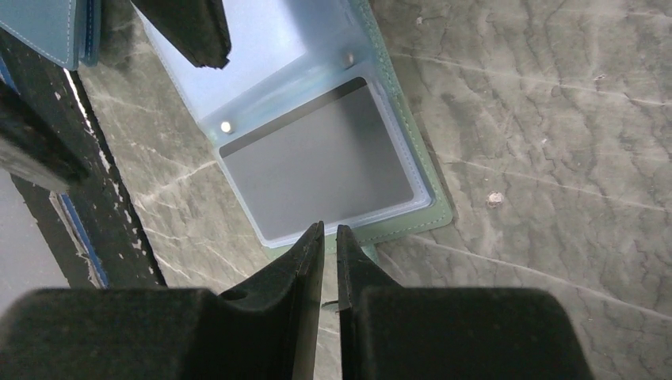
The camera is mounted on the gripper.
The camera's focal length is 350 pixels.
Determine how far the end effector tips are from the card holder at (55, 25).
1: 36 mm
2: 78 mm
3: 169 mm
3
